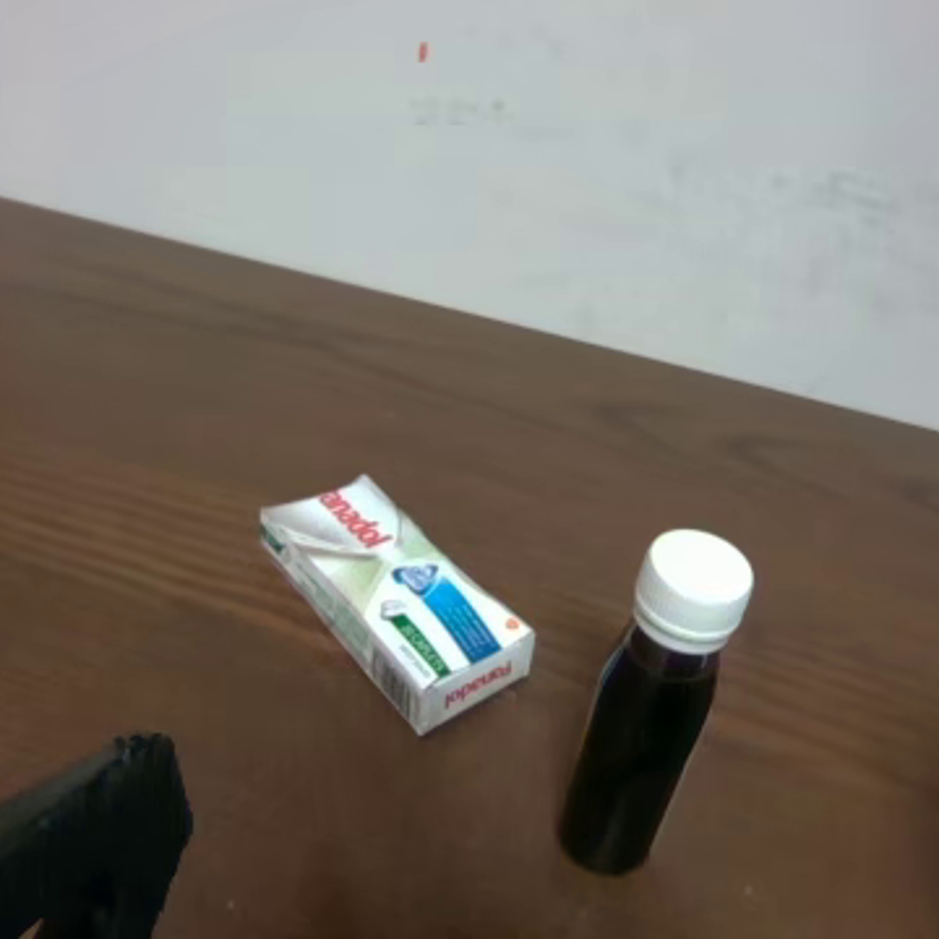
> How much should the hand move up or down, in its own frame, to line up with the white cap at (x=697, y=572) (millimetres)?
49 mm down
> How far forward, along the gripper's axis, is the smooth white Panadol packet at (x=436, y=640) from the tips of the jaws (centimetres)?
17 cm
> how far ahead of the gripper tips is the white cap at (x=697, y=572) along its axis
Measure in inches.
5 in
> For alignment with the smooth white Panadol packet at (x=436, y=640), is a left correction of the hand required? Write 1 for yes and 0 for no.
1
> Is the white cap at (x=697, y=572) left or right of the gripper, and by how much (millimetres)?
35 mm to the right
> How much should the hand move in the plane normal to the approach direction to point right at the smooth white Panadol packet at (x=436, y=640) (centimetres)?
4 cm to the left and 11 cm down
